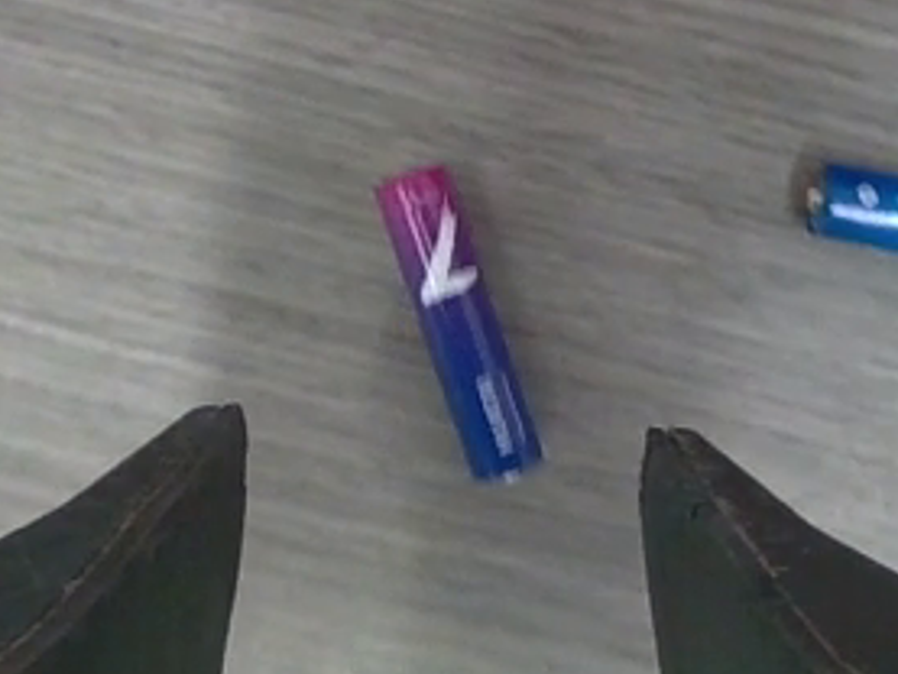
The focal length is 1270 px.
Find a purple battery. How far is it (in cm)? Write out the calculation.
Position in the image: (426, 215)
Edges: (408, 172), (511, 476)
Apparent span = √((511 − 408)² + (476 − 172)²) = 321 px
Physical span ≈ 4.3 cm
Distance = focal length × physical span / apparent span = 1270 × 4.3 / 321 = 17.0 cm
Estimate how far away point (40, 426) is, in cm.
18.2
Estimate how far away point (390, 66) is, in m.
0.17
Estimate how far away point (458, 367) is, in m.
0.17
